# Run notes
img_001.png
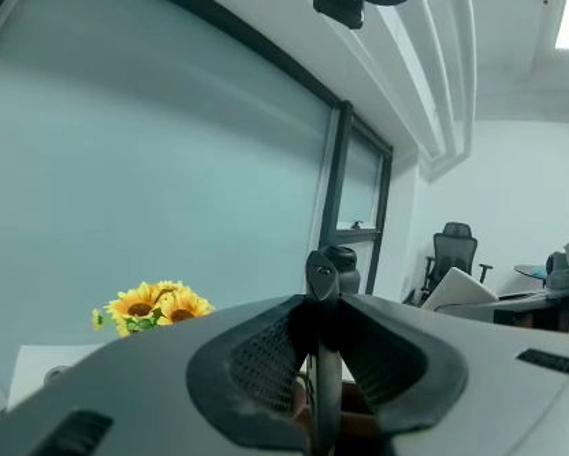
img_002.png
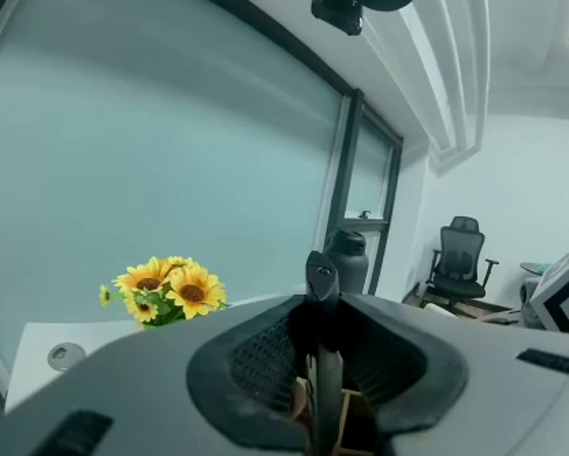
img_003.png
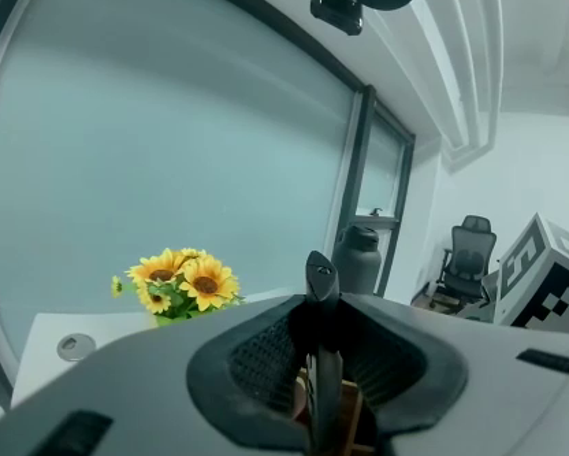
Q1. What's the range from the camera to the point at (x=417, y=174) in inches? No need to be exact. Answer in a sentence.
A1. The camera is 63 inches from the point at (x=417, y=174).

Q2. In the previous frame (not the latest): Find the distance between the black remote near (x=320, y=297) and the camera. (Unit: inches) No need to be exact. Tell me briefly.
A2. Close to 4 inches.

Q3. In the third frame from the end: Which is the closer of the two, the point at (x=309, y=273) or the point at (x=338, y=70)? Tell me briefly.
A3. The point at (x=309, y=273).

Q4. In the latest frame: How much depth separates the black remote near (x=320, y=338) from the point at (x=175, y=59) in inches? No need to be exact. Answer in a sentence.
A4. It's 17 inches farther away.

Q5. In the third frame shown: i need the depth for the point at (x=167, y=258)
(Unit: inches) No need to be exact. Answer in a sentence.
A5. It's roughly 12 inches from the lens.

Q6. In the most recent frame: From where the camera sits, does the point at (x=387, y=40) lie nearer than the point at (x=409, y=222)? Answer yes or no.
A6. Yes

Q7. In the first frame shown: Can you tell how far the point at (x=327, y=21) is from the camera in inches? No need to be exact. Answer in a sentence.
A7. Its depth is about 21 inches.

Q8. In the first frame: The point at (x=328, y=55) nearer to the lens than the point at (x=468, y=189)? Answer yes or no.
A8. Yes

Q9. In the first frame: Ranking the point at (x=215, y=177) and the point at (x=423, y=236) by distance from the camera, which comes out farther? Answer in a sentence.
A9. The more distant is the point at (x=423, y=236).

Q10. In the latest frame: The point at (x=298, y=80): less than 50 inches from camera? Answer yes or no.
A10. Yes

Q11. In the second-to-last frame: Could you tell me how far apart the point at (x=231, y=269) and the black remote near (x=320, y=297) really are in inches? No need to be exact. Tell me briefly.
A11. 34 inches or so.

